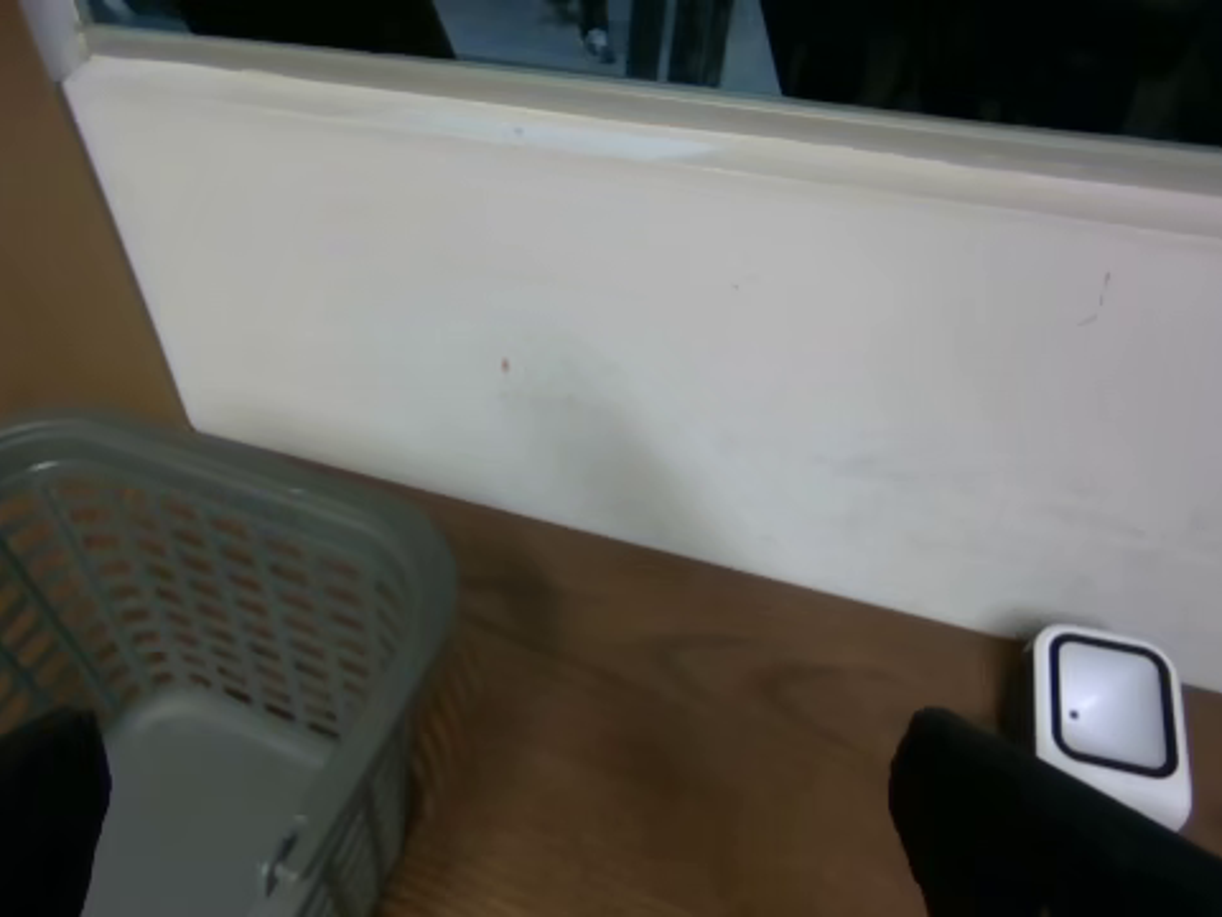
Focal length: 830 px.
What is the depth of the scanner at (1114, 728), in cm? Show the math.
True size ≈ 9.4 cm
Opposite edges: (1032, 731), (1185, 726)
Apparent size = √((1185 − 1032)² + (731 − 726)²) = 153 px
Depth = focal length × true size / apparent size = 830 × 9.4 / 153 = 51.0 cm
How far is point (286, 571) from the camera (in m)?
0.462
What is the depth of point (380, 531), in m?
0.398
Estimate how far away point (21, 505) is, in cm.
46.4
